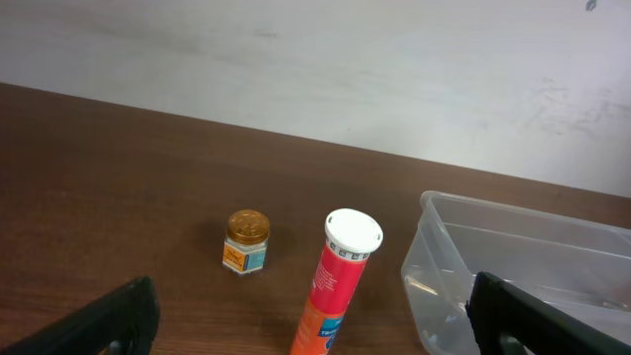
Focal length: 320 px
The range from the camera to the spot at pixel [81, 237] is 31.2 centimeters.
Looking through the camera, the spot at pixel [338, 93] is about 59.7 centimeters away.
From the viewpoint of this photo, the spot at pixel [158, 126] is 54.4 centimeters away.
The range from the camera to the spot at pixel [83, 123] is 49.8 centimeters.
